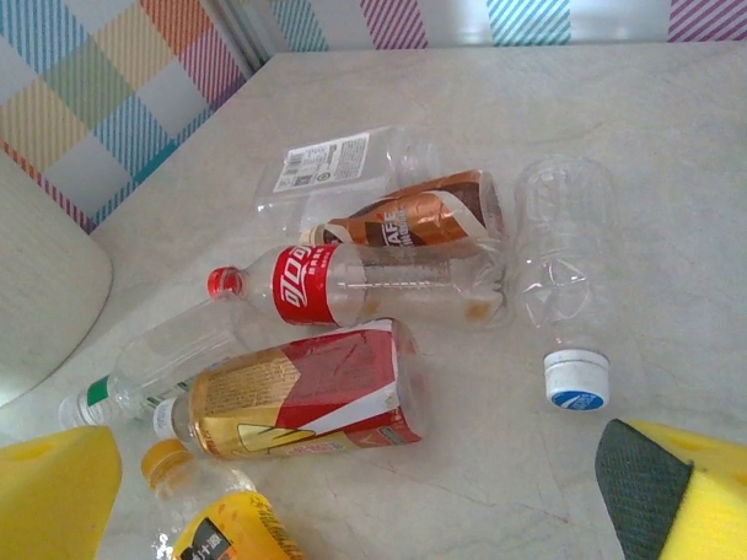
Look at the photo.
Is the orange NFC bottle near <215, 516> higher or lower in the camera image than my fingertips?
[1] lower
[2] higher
[1]
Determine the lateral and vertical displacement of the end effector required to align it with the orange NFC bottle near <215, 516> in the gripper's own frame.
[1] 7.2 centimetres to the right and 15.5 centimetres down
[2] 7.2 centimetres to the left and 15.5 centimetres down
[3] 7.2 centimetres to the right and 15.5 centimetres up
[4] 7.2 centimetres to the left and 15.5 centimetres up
[2]
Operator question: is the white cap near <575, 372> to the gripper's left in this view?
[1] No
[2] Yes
[1]
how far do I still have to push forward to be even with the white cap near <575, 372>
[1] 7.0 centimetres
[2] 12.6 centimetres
[2]
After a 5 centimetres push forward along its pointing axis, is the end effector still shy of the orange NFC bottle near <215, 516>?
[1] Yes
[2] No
[1]
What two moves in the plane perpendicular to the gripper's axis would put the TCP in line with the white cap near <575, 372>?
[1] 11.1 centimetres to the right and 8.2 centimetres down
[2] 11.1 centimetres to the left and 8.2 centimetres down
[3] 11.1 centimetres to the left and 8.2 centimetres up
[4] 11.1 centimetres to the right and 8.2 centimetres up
[1]
